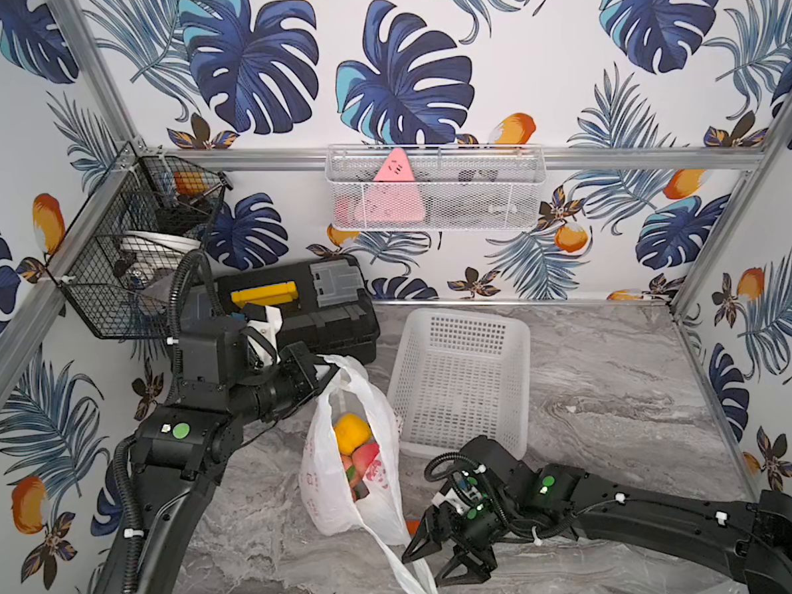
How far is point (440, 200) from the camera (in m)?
0.98
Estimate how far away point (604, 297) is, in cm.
127.3
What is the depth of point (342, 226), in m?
0.94
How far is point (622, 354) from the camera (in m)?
1.15
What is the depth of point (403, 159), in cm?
90.5
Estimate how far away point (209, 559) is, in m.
0.85
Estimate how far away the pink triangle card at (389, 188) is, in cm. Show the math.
Physical size ≈ 12.0 cm
Edge pixels: (389, 154), (389, 222)
Size in pixels = 222 - 154 = 68 px
Focal length ≈ 500 px
Distance = focal length * physical size / size in pixels = 500 * 12.0 / 68 = 88.2 cm
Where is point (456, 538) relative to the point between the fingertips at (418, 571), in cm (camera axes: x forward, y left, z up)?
-6.7, -4.9, 7.3
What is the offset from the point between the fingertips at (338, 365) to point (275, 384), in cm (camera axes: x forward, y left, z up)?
-11.4, 5.6, -2.1
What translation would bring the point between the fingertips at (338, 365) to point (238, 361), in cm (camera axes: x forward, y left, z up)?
-17.3, 7.8, 0.5
